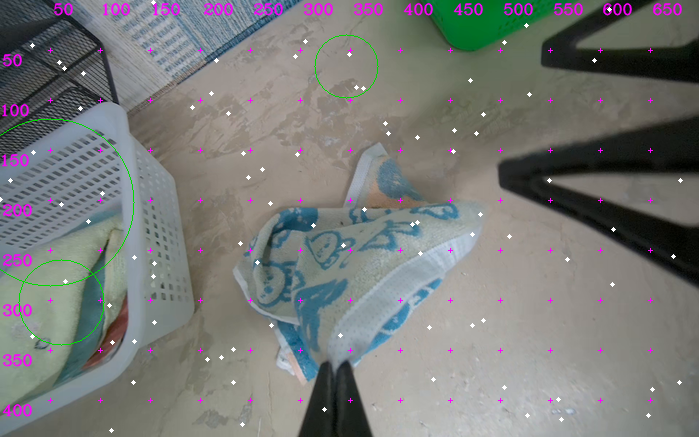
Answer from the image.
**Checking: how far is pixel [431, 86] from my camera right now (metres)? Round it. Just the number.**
0.30

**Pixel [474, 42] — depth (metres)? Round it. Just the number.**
0.28

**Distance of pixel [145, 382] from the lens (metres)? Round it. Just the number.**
0.29

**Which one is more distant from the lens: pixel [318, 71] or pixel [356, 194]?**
pixel [318, 71]

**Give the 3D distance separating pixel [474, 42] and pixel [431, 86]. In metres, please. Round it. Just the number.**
0.06

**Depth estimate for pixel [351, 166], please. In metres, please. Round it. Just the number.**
0.30

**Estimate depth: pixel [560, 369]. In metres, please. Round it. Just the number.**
0.20

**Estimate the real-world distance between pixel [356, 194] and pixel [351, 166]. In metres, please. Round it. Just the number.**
0.04

